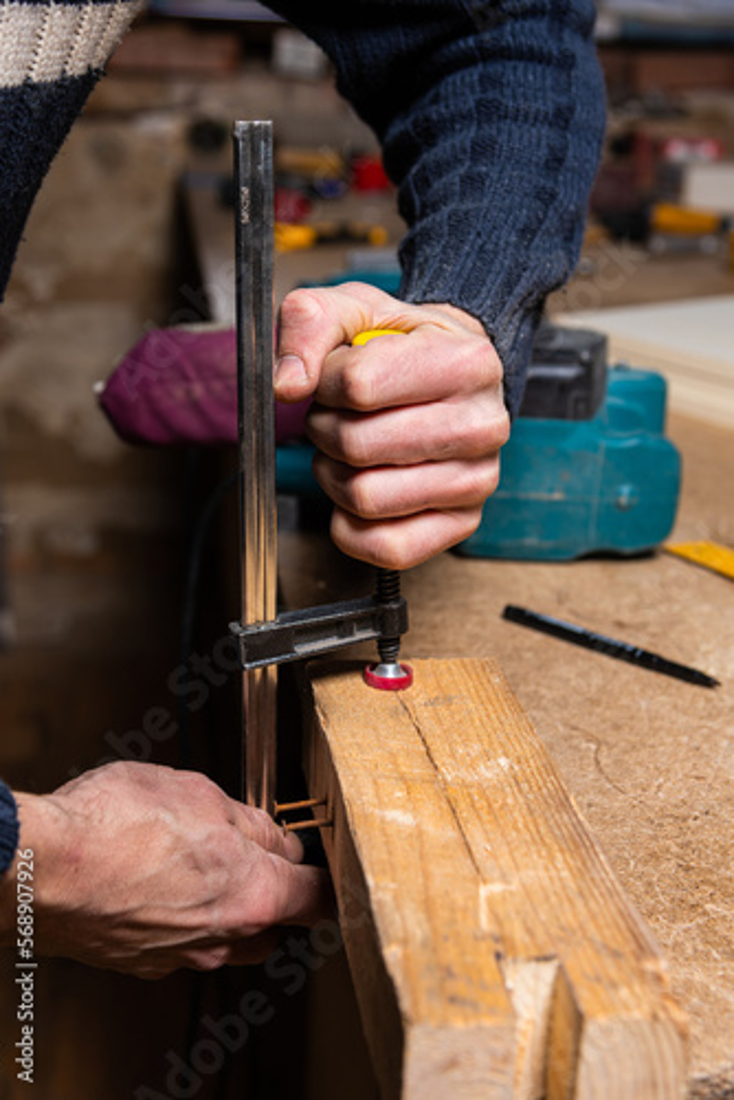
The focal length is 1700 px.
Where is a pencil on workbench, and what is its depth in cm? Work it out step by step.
Pixel: (607, 645)
Opposite edges: (504, 610), (717, 685)
Size in pixels = sqrt((717 - 504)^2 + (685 - 610)^2) = 226 px
True size ≈ 12.3 cm
Distance = focal length * true size / size in pixels = 1700 * 12.3 / 226 = 92.5 cm
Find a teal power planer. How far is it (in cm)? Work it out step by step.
Pixel: (568, 460)
Opposite edges: (282, 491), (669, 443)
Size in pixels = sqrt((669 - 282)^2 + (491 - 443)^2) = 390 px
True size ≈ 23.6 cm
Distance = focal length * true size / size in pixels = 1700 * 23.6 / 390 = 102.9 cm
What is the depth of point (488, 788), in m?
0.74
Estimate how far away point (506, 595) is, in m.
0.99
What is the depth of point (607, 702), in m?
0.87
